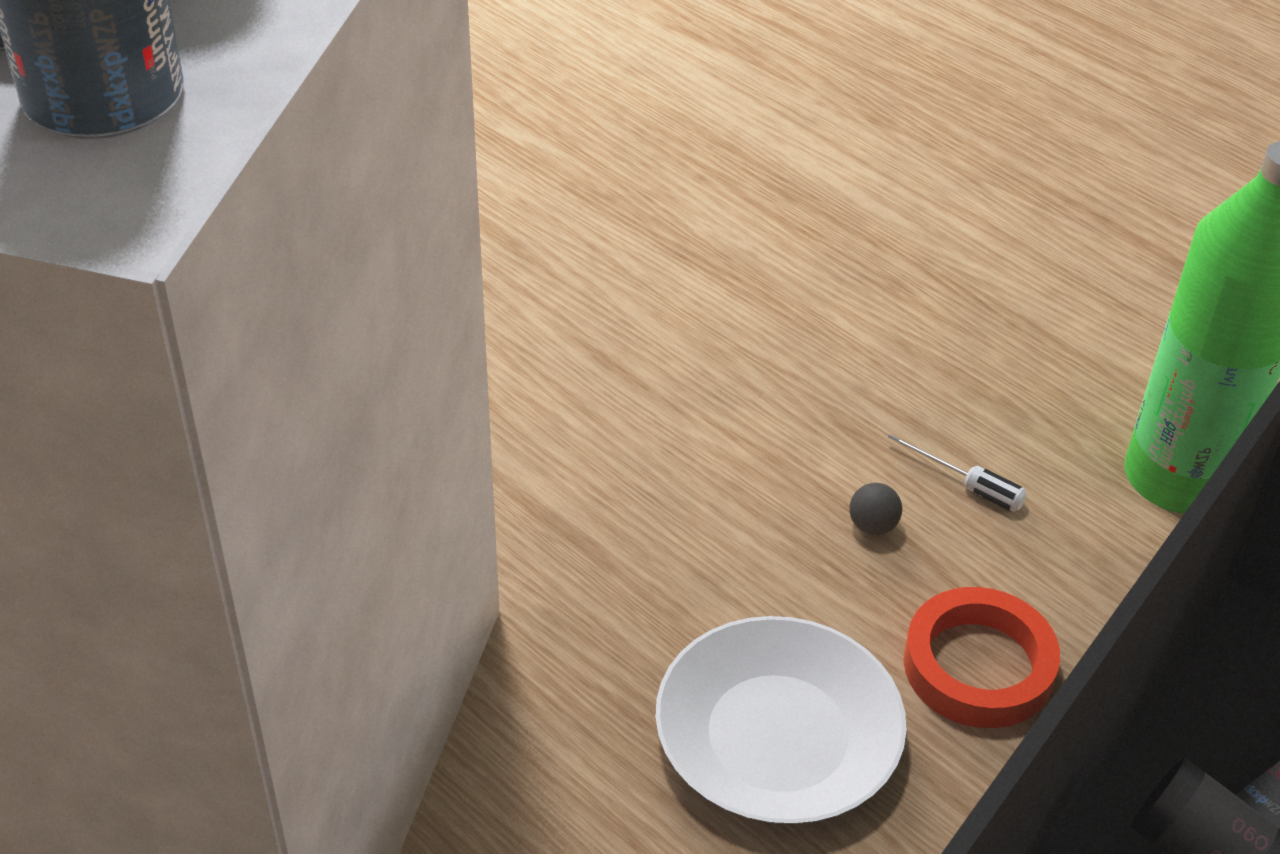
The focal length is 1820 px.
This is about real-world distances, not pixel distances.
measured distance pixel (628, 457) to pixel (1207, 729): 0.48 m.
est. distance the screwdriver @ (983, 482) to the ball @ (875, 509): 0.10 m.
lens-to-screwdriver @ (983, 482) distance: 1.40 m.
the plate @ (780, 719) depth value: 1.26 m.
